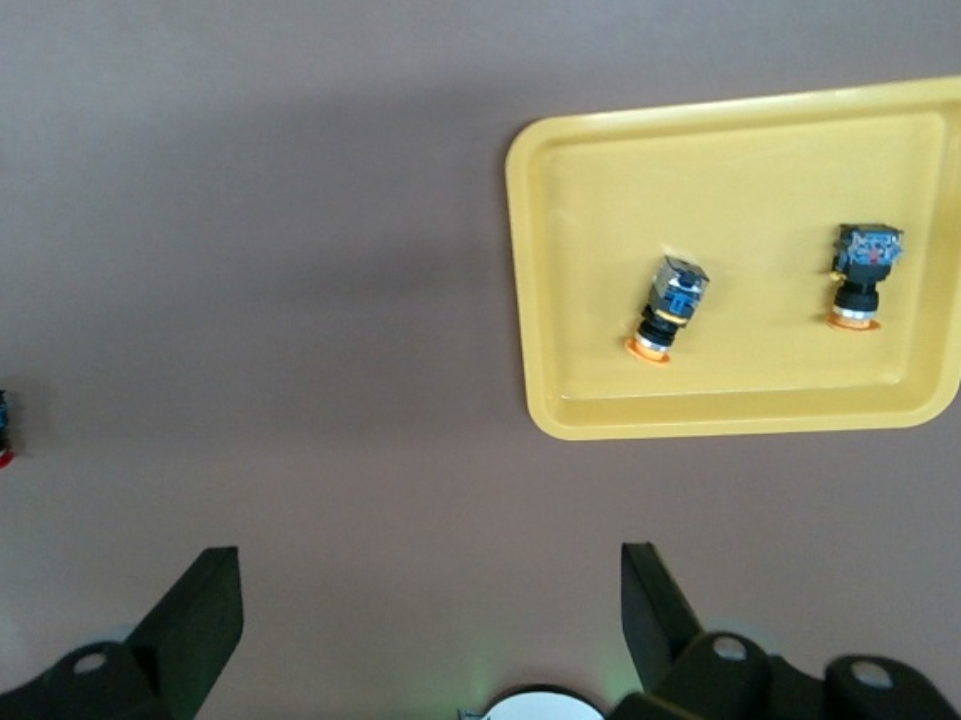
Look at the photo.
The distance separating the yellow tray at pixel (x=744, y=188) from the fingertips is 41.7 cm.
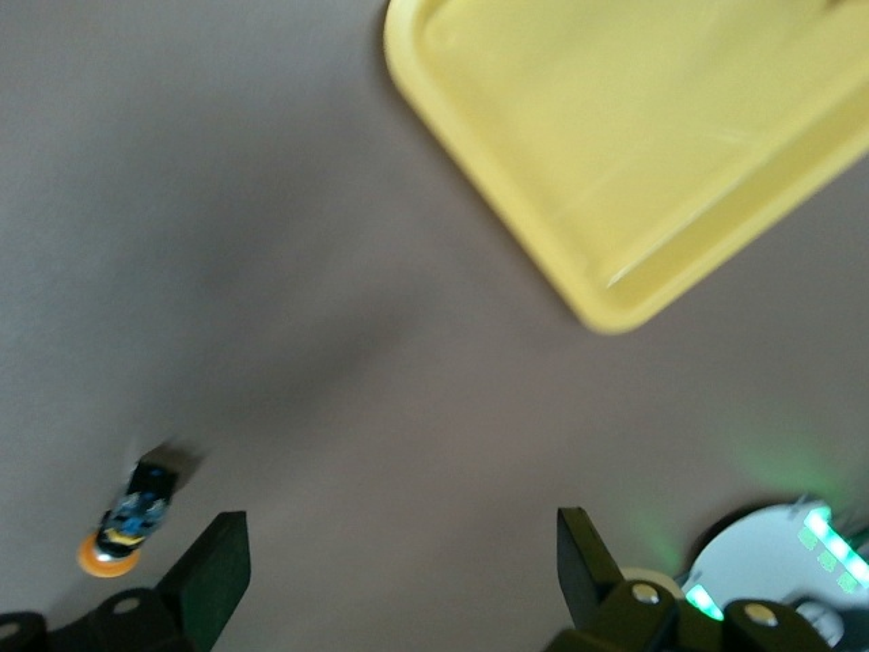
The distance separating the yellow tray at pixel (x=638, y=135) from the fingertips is 28.8 cm.
